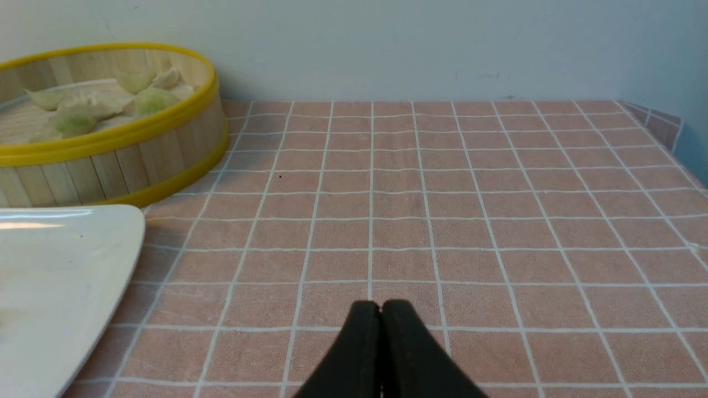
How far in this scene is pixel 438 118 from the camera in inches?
22.46

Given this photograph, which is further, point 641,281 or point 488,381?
point 641,281

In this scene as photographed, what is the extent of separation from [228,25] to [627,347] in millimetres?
495

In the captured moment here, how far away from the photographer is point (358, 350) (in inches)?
3.57

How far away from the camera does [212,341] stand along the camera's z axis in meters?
0.306

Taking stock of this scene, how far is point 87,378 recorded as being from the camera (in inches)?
11.21

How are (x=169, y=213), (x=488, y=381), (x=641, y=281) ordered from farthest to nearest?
(x=169, y=213) > (x=641, y=281) > (x=488, y=381)

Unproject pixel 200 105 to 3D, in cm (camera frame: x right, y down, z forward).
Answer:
(-14.8, -9.3, 45.3)

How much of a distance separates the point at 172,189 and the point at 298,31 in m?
0.236

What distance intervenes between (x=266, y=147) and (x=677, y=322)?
0.383 meters

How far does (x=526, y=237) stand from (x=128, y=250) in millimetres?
291

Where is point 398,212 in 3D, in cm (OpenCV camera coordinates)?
(2.8, 0.4, 41.6)

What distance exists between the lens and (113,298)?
0.312 meters

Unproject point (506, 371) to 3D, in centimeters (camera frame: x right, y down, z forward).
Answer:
(8.0, 9.2, 28.4)

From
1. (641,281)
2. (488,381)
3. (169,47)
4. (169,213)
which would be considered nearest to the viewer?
(488,381)

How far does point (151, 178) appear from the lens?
0.427 meters

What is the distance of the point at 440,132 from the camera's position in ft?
1.772

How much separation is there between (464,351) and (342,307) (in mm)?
83

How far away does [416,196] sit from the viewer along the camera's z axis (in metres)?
0.435

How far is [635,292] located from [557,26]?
0.335 m

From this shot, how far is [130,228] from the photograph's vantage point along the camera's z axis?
1.207 feet

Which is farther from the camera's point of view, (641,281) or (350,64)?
(350,64)
